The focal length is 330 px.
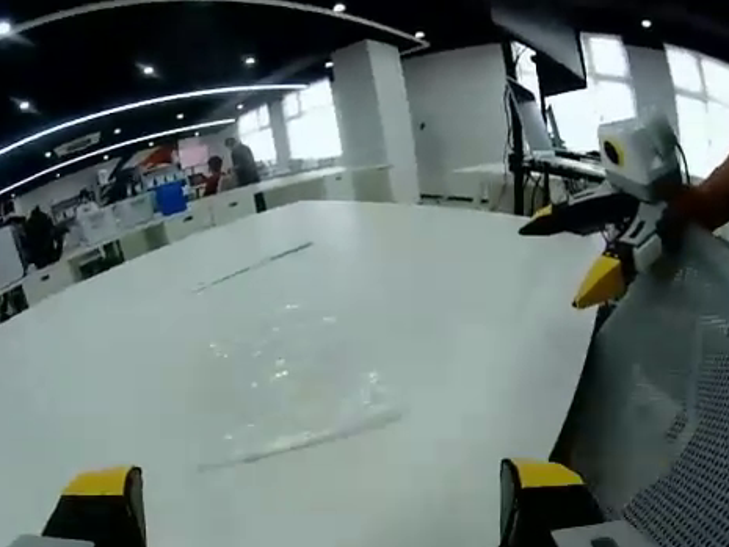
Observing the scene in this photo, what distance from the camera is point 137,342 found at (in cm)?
39.2

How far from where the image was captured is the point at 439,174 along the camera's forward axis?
4.843 metres

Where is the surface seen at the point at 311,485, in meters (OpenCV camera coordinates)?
(-0.032, 0.140, 0.187)

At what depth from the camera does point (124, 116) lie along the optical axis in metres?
3.814

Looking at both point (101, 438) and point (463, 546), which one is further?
point (101, 438)

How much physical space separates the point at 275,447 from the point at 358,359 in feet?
0.416

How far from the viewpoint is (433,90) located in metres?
4.401

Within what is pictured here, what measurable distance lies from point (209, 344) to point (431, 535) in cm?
33.7

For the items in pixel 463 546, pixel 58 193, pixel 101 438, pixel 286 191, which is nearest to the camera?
pixel 463 546

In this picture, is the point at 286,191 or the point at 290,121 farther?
the point at 290,121

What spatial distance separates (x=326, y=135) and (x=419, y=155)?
1.505 metres

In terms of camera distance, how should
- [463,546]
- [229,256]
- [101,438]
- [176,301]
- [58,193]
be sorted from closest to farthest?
[463,546] → [101,438] → [176,301] → [229,256] → [58,193]

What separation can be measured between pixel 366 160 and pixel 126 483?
14.951ft

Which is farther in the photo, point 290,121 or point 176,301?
point 290,121

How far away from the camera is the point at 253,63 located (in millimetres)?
4109

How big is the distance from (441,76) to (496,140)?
126.4cm

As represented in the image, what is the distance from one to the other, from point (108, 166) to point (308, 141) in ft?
11.956

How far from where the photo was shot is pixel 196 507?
164 millimetres

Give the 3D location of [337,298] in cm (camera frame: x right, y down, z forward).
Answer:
(-3.7, 3.5, 46.2)

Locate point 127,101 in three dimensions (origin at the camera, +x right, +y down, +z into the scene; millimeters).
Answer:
(-3213, -2636, 3390)

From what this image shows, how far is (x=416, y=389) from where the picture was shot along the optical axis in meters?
0.273

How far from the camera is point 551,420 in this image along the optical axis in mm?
214

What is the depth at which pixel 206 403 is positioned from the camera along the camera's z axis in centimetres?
27.0
